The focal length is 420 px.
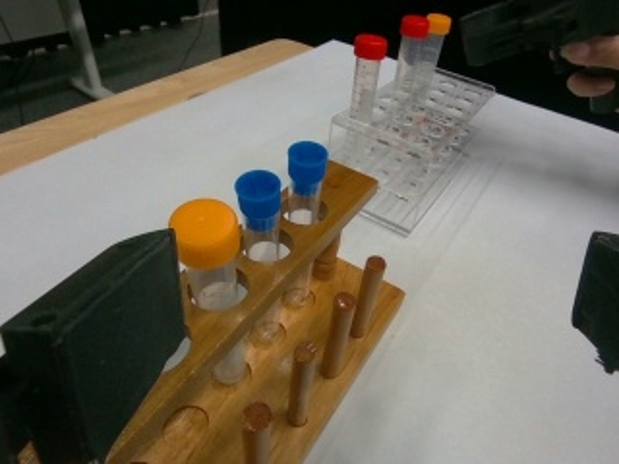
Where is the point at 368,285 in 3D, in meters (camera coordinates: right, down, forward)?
(0.029, 0.026, 0.202)

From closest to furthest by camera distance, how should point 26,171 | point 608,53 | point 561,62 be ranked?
point 608,53, point 561,62, point 26,171

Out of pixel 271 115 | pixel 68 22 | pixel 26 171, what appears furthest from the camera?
pixel 68 22

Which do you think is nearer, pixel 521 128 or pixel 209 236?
pixel 209 236

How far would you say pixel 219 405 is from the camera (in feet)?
0.655

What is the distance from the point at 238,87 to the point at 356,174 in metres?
0.314

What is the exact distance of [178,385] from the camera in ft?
0.439

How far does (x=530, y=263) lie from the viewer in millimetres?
305

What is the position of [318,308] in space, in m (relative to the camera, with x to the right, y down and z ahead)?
(0.005, 0.044, 0.245)

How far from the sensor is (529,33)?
0.296 m

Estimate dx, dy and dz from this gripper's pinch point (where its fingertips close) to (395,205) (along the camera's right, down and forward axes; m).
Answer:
(0.053, -0.029, 0.227)

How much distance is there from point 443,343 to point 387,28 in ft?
3.244

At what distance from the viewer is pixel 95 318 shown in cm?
6.3

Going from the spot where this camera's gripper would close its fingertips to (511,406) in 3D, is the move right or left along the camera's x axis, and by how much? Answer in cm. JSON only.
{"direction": "right", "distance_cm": 9.3}

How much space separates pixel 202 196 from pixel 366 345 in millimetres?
183

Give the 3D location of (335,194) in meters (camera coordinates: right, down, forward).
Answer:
(0.014, -0.019, 0.212)

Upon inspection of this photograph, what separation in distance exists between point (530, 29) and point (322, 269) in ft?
0.763

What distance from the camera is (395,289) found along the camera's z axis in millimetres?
259

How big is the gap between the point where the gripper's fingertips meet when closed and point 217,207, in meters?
0.053

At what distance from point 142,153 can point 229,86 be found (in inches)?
6.30

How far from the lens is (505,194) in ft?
1.217

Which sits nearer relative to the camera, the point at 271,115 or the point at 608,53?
the point at 608,53

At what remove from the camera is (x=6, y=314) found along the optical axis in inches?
9.80

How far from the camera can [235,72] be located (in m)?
0.571

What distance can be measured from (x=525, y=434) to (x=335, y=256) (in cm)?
13.9

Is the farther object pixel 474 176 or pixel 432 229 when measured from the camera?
pixel 474 176

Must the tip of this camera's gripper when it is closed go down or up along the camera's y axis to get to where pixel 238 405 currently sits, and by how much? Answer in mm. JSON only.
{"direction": "down", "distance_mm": 74}
